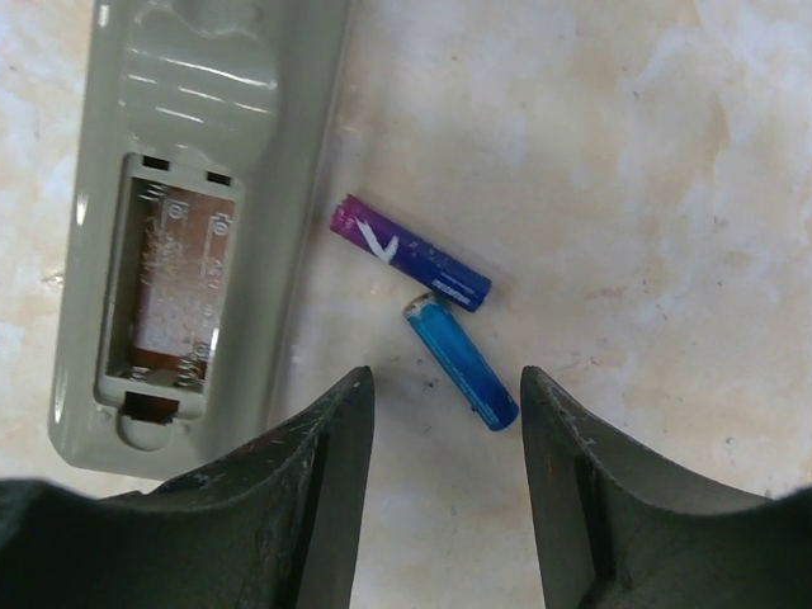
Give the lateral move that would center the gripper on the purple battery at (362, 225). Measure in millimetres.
20 millimetres to the left
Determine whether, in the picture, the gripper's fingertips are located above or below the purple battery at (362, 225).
below
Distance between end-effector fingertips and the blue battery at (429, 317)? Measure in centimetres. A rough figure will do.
about 2 centimetres
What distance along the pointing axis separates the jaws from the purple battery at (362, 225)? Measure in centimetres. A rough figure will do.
about 2 centimetres
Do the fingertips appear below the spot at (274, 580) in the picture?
no
